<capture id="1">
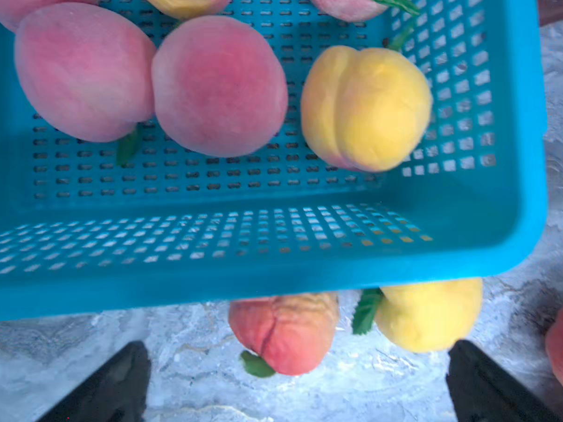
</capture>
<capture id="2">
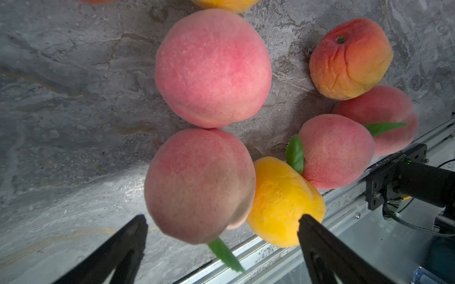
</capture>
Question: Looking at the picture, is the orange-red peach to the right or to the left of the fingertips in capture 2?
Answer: Right.

